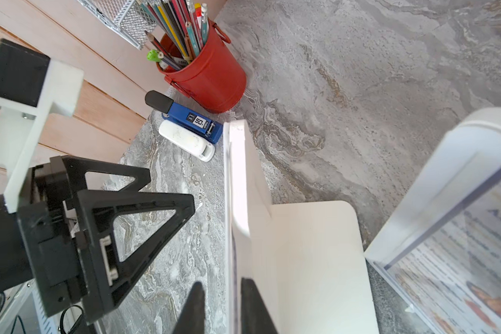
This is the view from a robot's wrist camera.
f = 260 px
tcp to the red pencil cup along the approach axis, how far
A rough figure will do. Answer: Approx. 31 centimeters.
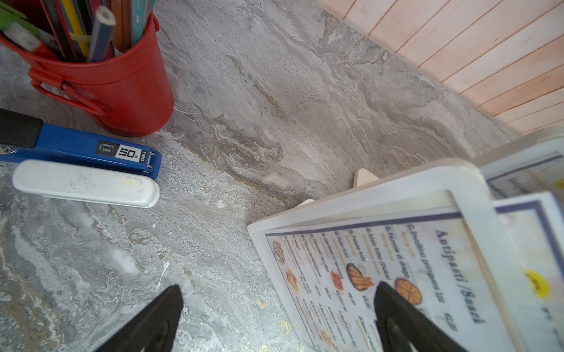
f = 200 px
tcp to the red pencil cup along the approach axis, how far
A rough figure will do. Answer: Approx. 11 centimeters.
